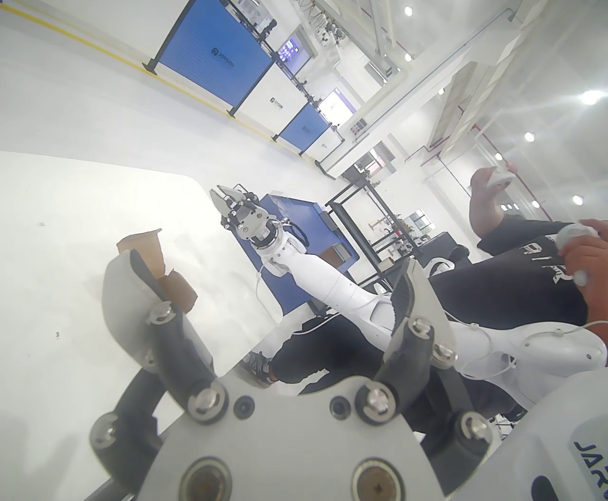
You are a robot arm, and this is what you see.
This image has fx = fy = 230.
nearer the camera? point x=86, y=343 or point x=243, y=284
1) point x=86, y=343 2) point x=243, y=284
Answer: 1
Given point x=53, y=292 and point x=311, y=127, return the one farther from the camera.
1) point x=53, y=292 2) point x=311, y=127
Answer: 2
Can you measure point x=145, y=89 to point x=211, y=41?
1) 0.72 m 2) 1.11 m
Answer: 2
Tell me the distance between the camera and point x=211, y=41.
1) 2.63 m 2) 1.29 m
Answer: 1
